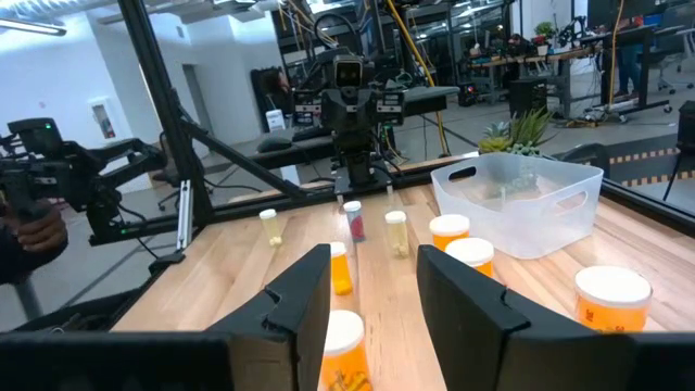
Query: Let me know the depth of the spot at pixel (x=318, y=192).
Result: approx. 76.6 cm
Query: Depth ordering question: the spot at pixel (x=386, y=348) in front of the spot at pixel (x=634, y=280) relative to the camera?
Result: no
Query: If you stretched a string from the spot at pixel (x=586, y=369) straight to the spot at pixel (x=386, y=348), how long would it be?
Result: approx. 31.9 cm
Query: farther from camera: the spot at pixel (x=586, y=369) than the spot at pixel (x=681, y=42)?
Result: no
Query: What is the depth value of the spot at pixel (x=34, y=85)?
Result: approx. 377.1 cm
